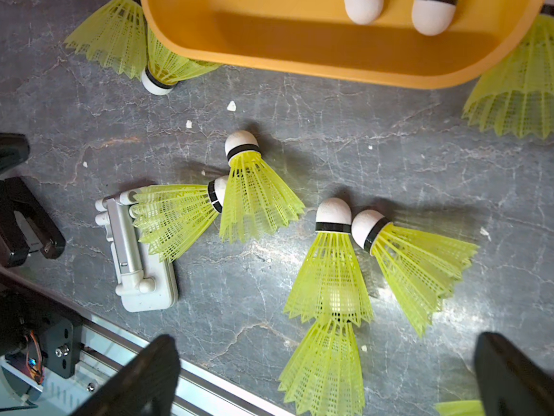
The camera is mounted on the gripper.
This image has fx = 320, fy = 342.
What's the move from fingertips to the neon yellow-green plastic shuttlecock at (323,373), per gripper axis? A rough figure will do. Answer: left: 2 millimeters; down: 126 millimeters; forward: 77 millimeters
